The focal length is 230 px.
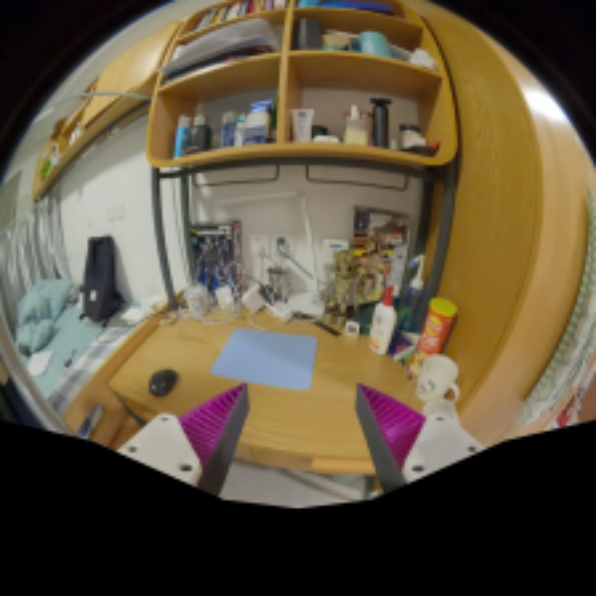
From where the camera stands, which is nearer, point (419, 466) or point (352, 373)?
point (419, 466)

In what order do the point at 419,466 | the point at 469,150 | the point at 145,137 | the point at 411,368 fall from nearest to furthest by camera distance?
the point at 419,466, the point at 469,150, the point at 411,368, the point at 145,137

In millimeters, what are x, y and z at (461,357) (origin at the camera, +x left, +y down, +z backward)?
(-375, 140, -424)

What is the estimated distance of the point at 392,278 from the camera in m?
0.763

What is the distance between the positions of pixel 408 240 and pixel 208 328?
725mm

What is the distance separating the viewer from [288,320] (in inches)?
30.96

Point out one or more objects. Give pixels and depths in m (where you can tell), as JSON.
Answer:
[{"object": "teal blanket", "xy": [41, 325]}, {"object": "dark bag", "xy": [102, 278], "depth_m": 0.949}, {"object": "white mug", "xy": [435, 381], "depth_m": 0.424}, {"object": "small black mouse", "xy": [163, 381], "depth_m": 0.486}, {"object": "wooden desk", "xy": [294, 413], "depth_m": 0.468}]

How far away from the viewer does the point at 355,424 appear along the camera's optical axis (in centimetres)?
43.6

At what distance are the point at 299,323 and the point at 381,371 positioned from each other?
318 millimetres

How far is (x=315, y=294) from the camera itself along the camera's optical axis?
2.733 feet

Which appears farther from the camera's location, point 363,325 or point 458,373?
point 363,325

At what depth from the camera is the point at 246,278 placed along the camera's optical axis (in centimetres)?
93.0

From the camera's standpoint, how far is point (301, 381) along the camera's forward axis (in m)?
0.550

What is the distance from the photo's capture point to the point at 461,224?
1.473 ft

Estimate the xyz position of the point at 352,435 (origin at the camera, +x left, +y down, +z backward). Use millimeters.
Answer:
(-112, 286, -413)

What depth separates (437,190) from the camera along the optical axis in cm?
57.0

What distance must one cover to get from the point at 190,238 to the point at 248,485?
3.742 ft

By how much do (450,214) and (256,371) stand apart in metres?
0.661
